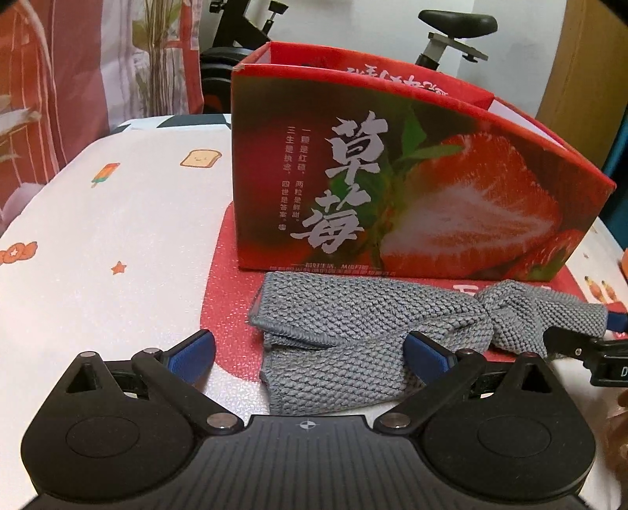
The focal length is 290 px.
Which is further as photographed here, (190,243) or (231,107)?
(190,243)

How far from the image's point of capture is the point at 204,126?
1.232 feet

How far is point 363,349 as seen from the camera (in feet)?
0.437

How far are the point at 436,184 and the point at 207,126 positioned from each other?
1.146 ft

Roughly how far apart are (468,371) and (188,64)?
2.541ft

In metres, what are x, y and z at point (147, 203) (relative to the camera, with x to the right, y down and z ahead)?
(-0.146, -0.055, 0.235)

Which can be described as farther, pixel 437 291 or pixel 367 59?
pixel 367 59

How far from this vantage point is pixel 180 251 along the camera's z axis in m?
0.199

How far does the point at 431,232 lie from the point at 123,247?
22.2cm

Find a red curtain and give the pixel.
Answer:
(59, 98)

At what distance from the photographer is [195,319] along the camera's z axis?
0.164 m

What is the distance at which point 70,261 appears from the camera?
17.7 centimetres

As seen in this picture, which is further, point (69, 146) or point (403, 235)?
point (69, 146)

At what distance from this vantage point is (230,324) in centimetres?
16.5

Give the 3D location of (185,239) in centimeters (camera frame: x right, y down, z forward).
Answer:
(-9.3, -1.9, 20.9)

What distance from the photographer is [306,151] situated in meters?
0.134

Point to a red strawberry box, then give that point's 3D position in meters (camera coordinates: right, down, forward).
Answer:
[393,177], at (0.045, -0.046, 0.146)

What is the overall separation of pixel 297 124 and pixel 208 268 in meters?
0.114

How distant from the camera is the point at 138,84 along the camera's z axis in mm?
393

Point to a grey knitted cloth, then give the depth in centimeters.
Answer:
(353, 326), 14.6 centimeters
